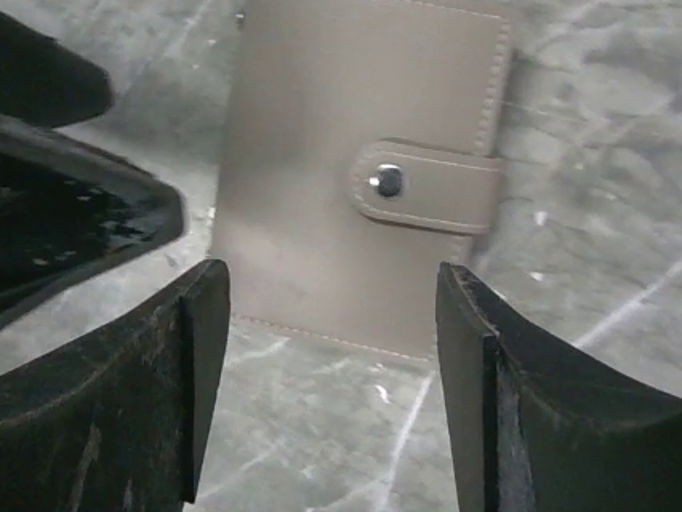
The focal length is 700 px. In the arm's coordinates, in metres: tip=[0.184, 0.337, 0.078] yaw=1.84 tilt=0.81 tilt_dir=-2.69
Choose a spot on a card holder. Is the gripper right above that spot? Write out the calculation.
Card holder: at (357, 170)
Where the gripper would land: (372, 246)
Error right in the image ≈ -0.003 m
Error up in the image ≈ 0.022 m
Image right, in the arm's axes = (cos(yaw), sin(yaw)) = (cos(1.84), sin(1.84)) = (-0.266, 0.964)
Image up, in the arm's axes = (-sin(yaw), cos(yaw)) = (-0.964, -0.266)
Move = error right × image right + error up × image up = -0.003 × (-0.266, 0.964) + 0.022 × (-0.964, -0.266) = (-0.020, -0.009) m
New position = tip + move = (0.184, 0.337) + (-0.020, -0.009) = (0.164, 0.328) m
Distance to move = √((-0.020)² + (-0.009)²) = 0.022 m
Lined up (within 0.02 m)? 0.022 ≥ 0.02, so no
